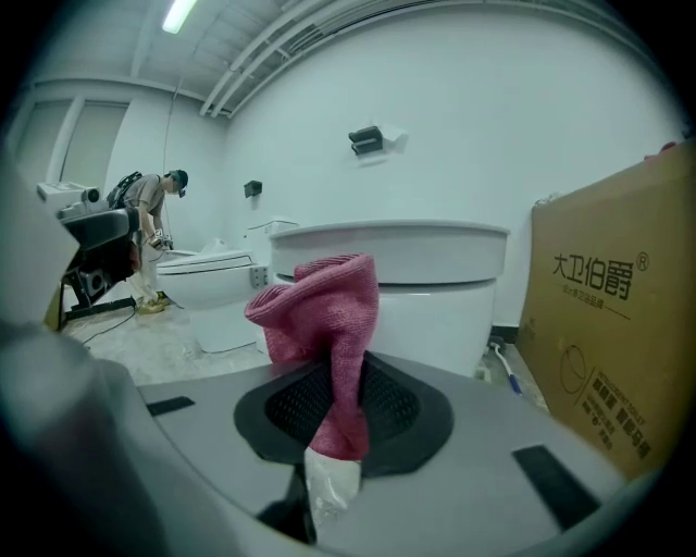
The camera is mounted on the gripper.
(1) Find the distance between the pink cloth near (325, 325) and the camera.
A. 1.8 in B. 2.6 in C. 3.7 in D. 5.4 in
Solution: C
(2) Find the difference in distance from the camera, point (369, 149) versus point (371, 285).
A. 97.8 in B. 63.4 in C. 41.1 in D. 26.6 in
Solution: D
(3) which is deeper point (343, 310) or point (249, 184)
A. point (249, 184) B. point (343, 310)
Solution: A
